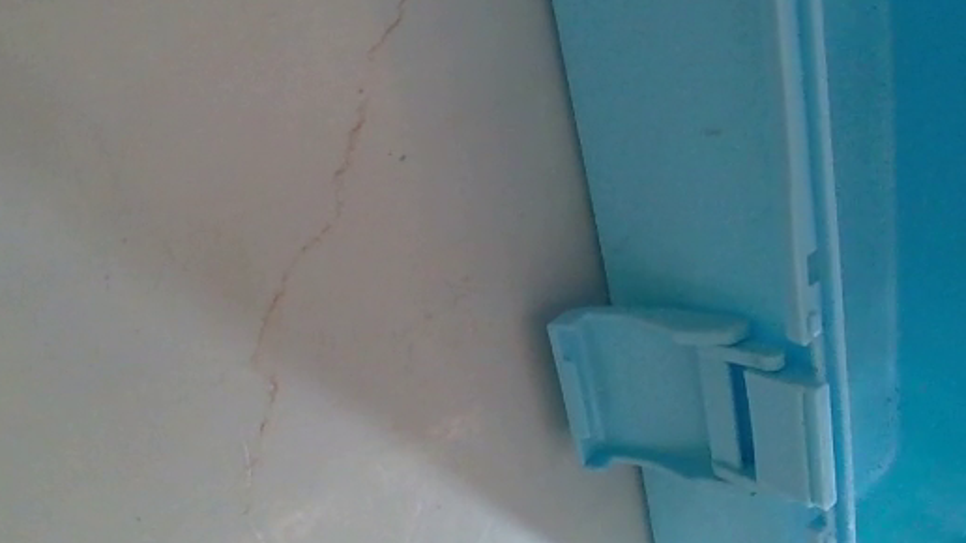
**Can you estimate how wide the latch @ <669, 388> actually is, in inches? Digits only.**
2.6

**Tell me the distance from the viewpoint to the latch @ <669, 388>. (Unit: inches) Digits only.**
7.3

